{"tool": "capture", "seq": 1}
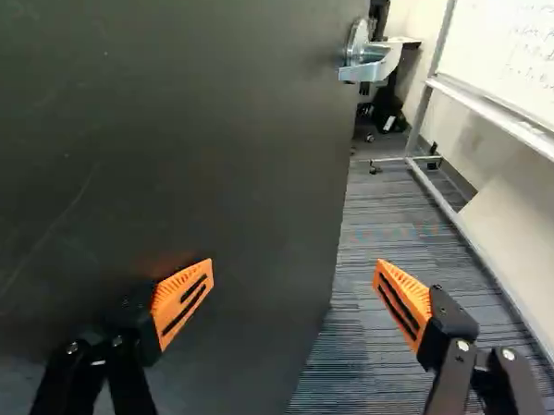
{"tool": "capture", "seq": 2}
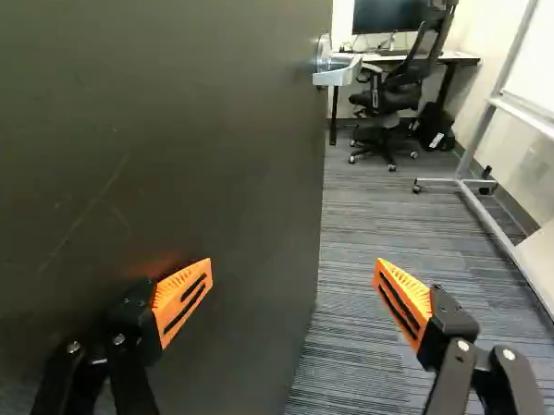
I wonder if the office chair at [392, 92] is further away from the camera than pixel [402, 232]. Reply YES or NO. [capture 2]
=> YES.
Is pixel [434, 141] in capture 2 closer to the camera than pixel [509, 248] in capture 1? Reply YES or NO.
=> NO.
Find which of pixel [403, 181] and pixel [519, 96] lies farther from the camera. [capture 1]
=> Pixel [403, 181].
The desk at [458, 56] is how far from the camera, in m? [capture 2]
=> Around 1.880m.
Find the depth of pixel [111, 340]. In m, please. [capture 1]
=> Around 0.101m.
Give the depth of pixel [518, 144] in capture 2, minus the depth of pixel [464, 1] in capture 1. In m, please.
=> 0.308m.
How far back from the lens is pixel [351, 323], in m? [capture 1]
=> Around 0.953m.
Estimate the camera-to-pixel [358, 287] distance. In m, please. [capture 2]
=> Around 1.098m.
